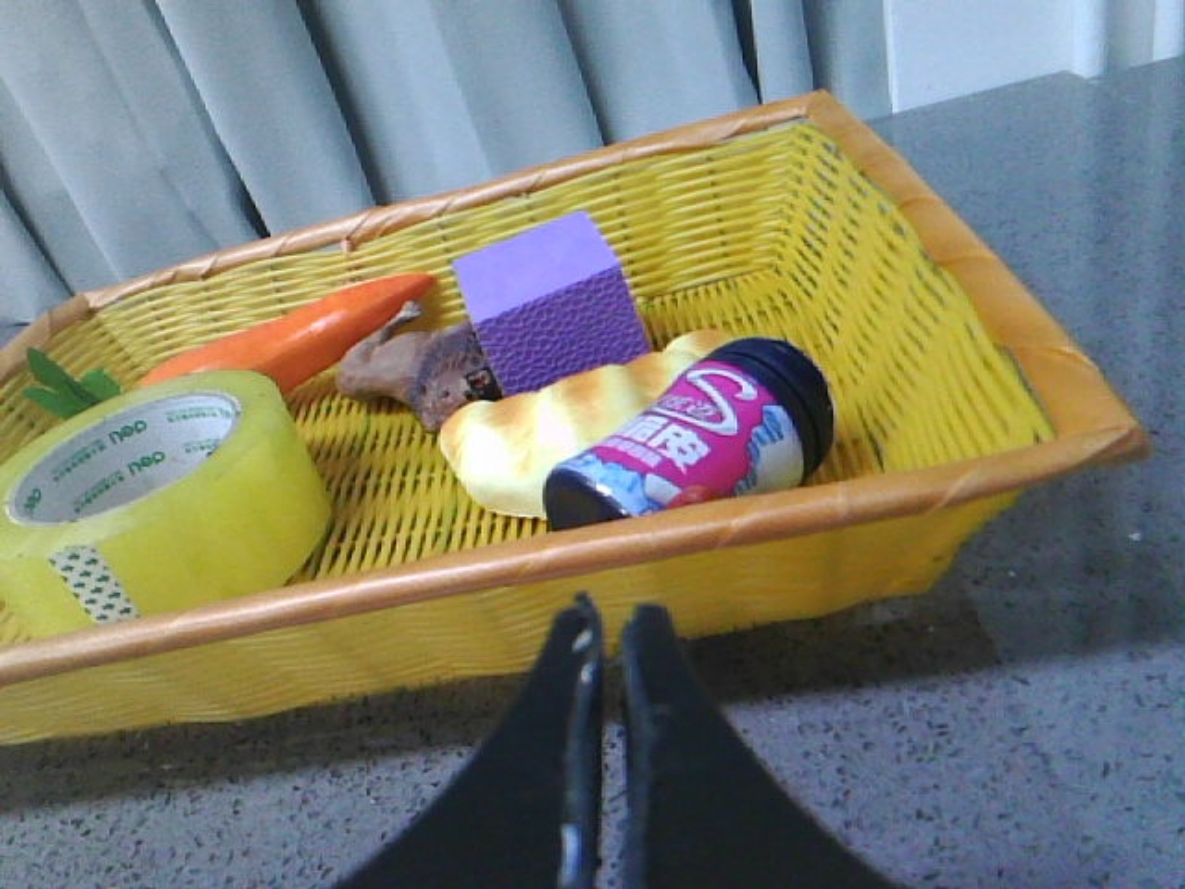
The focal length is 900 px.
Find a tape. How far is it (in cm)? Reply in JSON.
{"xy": [171, 499], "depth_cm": 28.9}
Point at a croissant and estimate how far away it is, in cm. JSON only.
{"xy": [504, 445], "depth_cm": 30.0}
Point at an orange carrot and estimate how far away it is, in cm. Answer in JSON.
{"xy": [306, 341], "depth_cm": 41.3}
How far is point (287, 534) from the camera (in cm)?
32.0
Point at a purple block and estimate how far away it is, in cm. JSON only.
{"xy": [552, 313], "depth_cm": 33.1}
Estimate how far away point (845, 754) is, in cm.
21.9
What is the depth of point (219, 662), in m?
0.225
